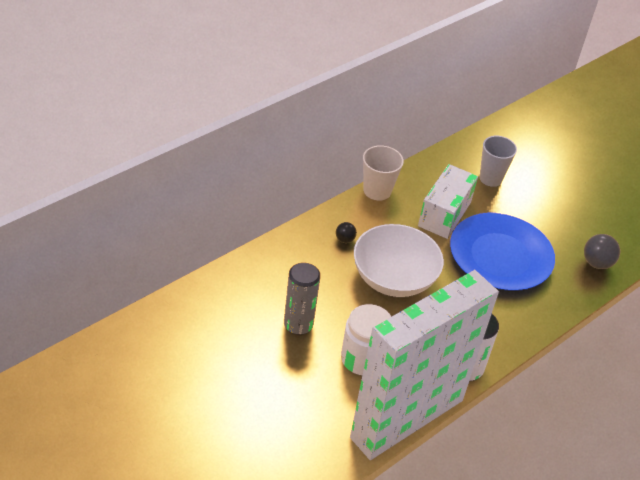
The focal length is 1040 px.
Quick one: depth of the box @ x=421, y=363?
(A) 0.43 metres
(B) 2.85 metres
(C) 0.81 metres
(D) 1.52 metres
(D)
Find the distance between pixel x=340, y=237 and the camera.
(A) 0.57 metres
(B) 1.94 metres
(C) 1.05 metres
(B)
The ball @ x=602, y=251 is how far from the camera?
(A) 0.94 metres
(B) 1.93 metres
(B)
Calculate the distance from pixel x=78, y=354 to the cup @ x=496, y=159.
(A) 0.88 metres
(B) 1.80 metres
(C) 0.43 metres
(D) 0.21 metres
(A)
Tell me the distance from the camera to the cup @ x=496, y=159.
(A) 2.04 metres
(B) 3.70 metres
(A)
